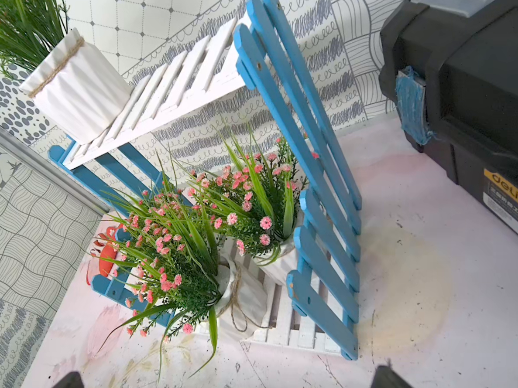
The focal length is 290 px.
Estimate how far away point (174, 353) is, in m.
0.470
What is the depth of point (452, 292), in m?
0.303
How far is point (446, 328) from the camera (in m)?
0.290
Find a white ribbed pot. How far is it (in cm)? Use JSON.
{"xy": [75, 86], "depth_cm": 29.5}
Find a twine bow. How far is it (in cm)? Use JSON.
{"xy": [80, 41], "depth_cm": 29.8}
